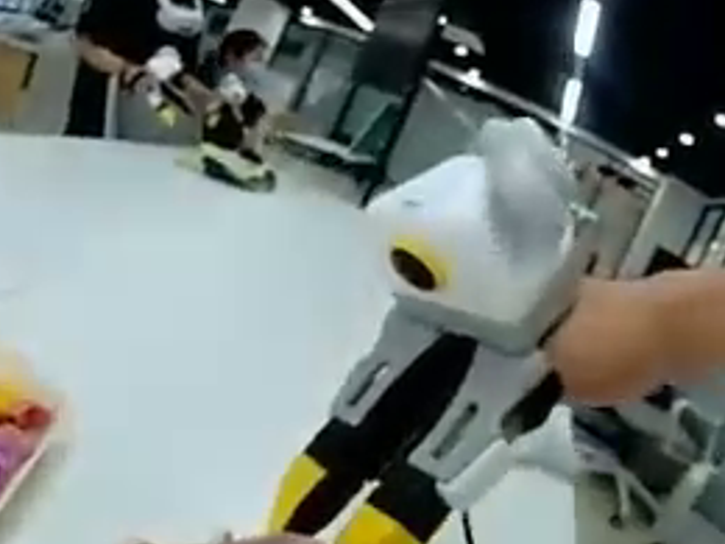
please estimate depth for pixel (720, 417)
Use m. Round it. Leave out the unit. 2.17
please estimate depth for pixel (433, 227)
Use m. Round it. Leave out the unit. 0.21
please estimate depth for pixel (82, 442)
Use m. Round it. Leave out the unit. 0.36
please estimate depth for pixel (32, 85)
Use m. Round it. Leave out the unit. 3.83
please estimate depth for pixel (352, 12)
Use m. Round it. Leave out the unit. 5.44
please estimate depth for pixel (202, 336)
Use m. Round it. Leave out the unit. 0.59
